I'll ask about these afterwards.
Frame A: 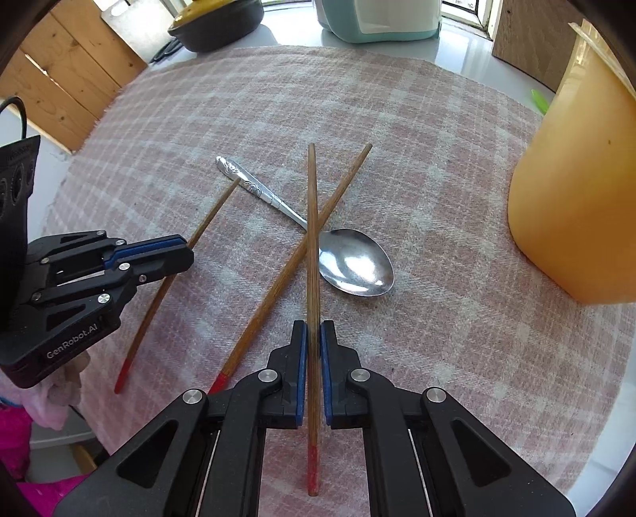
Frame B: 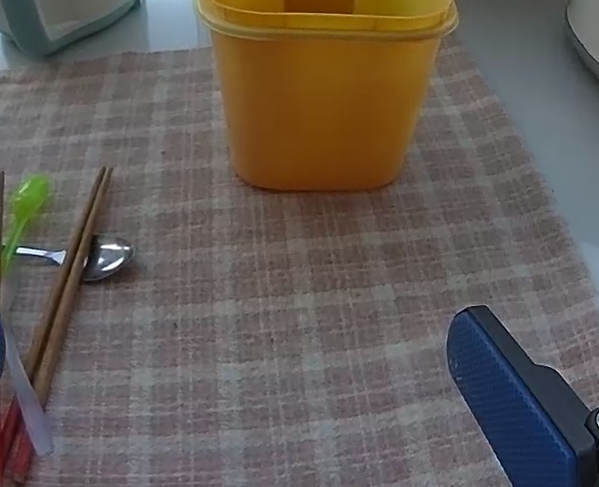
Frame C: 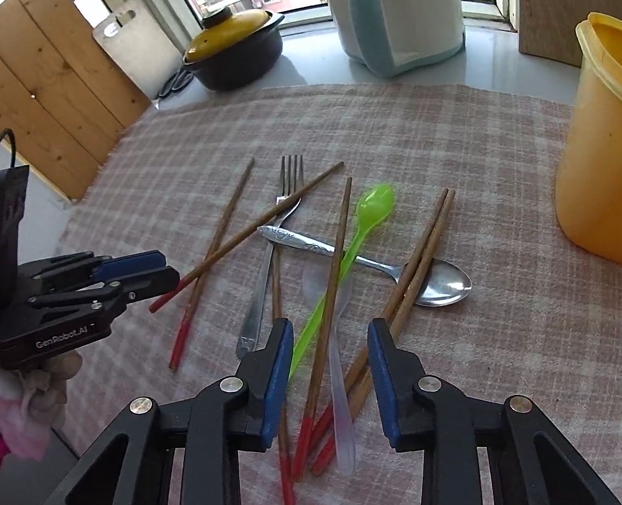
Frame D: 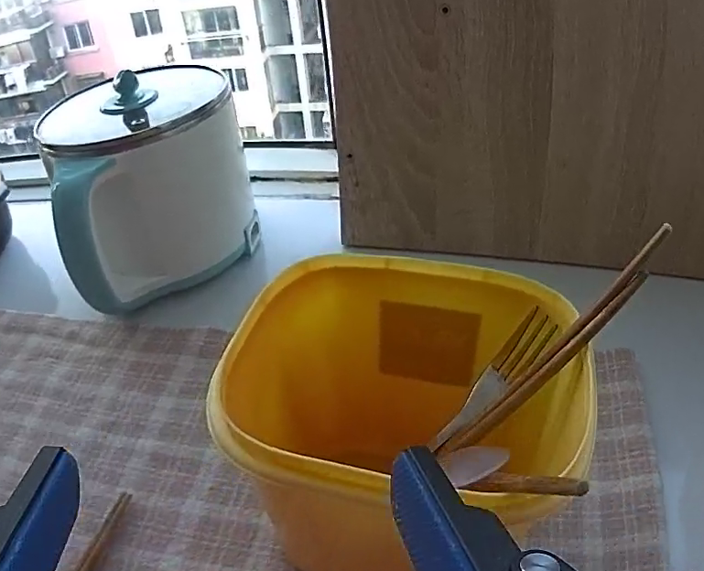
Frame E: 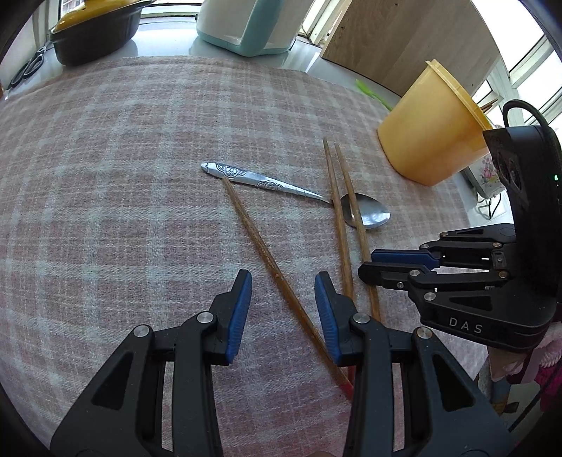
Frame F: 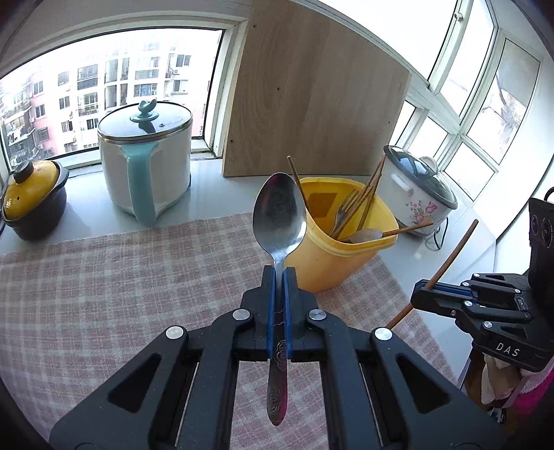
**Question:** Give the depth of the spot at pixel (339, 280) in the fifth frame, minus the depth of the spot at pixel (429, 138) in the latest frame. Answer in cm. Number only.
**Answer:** -90.9

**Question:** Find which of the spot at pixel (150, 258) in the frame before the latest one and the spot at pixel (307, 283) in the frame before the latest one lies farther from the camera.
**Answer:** spot at pixel (307, 283) in the frame before the latest one

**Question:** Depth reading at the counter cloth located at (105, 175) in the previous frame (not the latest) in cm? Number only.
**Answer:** 11.6

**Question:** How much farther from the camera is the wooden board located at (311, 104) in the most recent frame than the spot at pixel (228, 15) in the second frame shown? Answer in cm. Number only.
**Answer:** 18.9

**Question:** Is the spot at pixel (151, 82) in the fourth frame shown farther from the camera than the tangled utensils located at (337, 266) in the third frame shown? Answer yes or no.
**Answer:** Yes

